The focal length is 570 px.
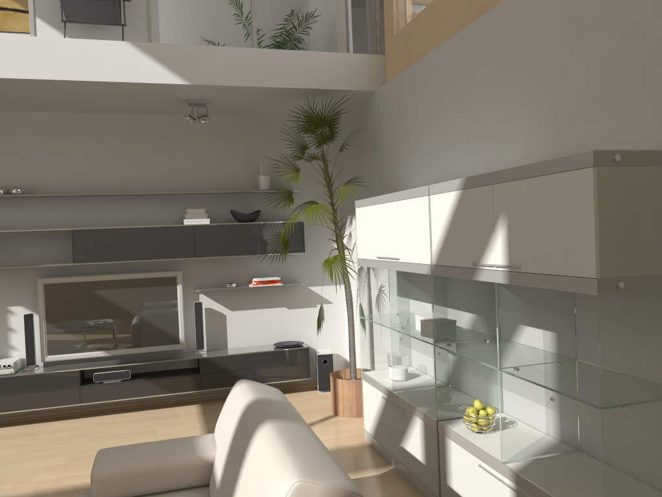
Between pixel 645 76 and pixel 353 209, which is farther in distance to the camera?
pixel 353 209

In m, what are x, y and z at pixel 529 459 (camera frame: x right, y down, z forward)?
(0.87, 0.92, 2.51)

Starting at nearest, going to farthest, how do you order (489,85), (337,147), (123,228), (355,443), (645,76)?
(645,76) → (489,85) → (355,443) → (123,228) → (337,147)

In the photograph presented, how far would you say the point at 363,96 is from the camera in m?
4.95

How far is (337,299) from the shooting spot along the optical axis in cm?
586

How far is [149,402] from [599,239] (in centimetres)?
456

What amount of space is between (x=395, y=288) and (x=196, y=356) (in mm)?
2400

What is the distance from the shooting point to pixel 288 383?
18.8 feet

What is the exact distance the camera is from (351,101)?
5120mm

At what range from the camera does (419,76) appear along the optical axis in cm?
397

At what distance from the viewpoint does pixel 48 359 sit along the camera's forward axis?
502 cm

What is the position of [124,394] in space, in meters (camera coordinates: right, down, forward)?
(-1.80, 1.27, 5.00)

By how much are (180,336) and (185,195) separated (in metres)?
1.32

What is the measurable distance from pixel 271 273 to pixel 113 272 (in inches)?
57.7

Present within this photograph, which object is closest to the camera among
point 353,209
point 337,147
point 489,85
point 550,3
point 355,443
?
point 550,3

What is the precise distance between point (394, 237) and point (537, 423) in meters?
1.40

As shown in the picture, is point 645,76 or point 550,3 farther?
point 550,3

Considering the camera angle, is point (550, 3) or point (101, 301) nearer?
point (550, 3)

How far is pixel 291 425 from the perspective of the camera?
82.9 inches

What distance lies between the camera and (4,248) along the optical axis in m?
5.00

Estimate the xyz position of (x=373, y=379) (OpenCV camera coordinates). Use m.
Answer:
(0.30, 0.91, 3.98)

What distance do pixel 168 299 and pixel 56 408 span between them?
4.47ft

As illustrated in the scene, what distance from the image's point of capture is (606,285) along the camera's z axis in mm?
1882
